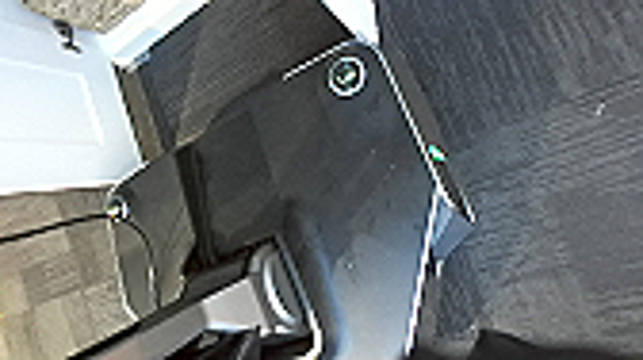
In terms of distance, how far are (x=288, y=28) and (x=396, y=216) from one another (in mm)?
579

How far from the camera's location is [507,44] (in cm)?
63.3

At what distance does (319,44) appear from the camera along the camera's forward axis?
78.4cm

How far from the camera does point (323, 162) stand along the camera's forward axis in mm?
498

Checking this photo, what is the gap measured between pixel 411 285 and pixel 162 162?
1.647 feet

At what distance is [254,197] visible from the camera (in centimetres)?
58.3

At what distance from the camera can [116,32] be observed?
2.882ft

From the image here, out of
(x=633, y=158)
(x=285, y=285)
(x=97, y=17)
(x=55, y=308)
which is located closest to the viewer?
(x=285, y=285)

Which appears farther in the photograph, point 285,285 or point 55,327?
point 55,327

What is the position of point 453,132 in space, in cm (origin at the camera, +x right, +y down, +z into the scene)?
(28.9, -10.4, 68.3)

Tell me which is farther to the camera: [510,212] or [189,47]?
[189,47]

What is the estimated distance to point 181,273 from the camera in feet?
2.008

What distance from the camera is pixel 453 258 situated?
70.7 cm

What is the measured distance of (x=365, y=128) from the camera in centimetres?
47.1

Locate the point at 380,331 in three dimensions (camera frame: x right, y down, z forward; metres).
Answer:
(0.092, 0.200, 0.450)

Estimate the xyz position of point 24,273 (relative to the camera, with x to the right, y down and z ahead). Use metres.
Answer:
(-1.088, 0.344, 1.256)

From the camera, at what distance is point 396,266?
0.444 meters

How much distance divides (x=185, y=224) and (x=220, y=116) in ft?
1.282

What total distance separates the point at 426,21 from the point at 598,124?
0.369m

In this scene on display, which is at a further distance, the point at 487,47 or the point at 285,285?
the point at 487,47

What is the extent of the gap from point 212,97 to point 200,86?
0.051 metres

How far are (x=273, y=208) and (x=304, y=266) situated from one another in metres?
0.113

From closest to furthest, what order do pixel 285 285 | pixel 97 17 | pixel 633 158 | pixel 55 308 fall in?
pixel 285 285, pixel 633 158, pixel 97 17, pixel 55 308
